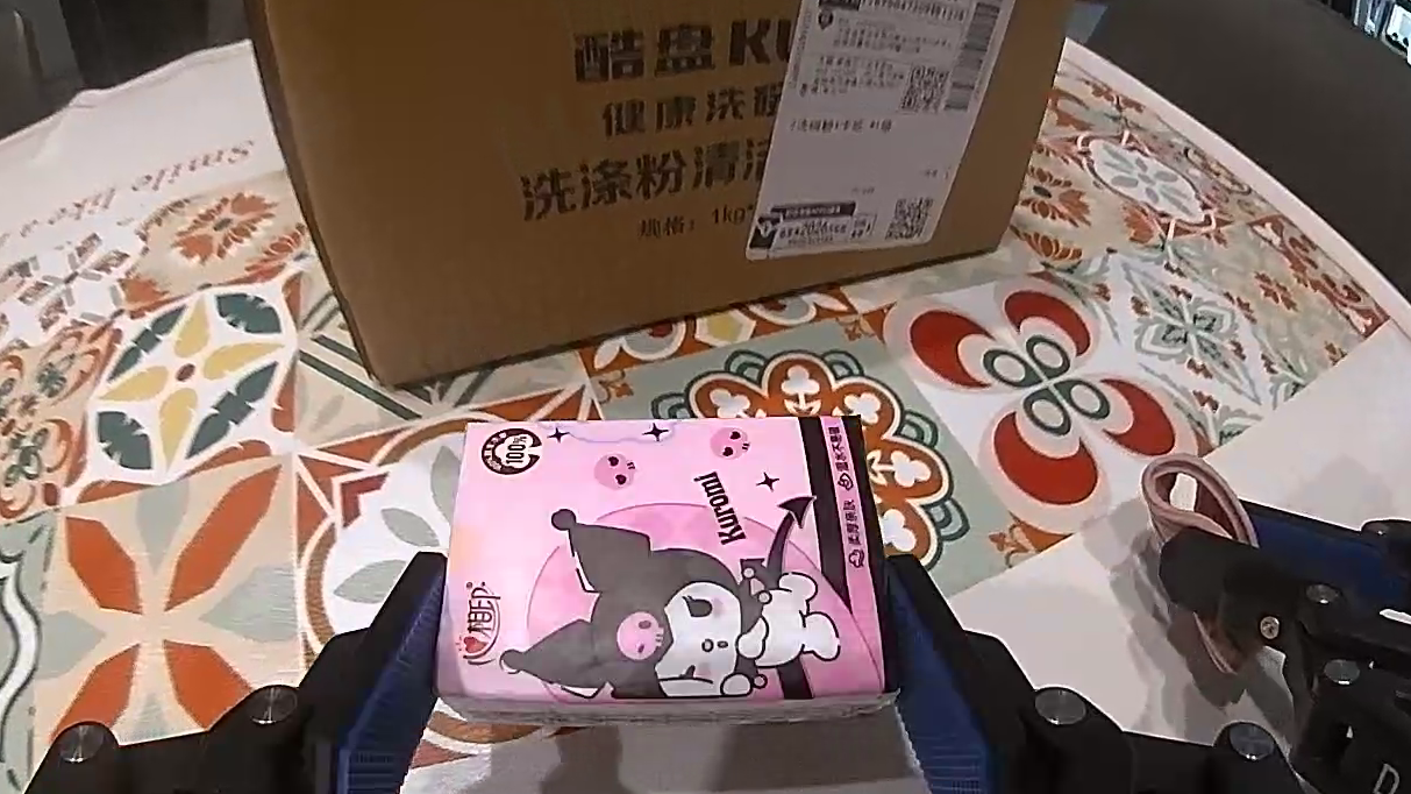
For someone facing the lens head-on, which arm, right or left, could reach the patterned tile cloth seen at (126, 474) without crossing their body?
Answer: right
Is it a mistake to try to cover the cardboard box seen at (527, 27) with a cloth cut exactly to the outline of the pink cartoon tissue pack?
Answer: yes
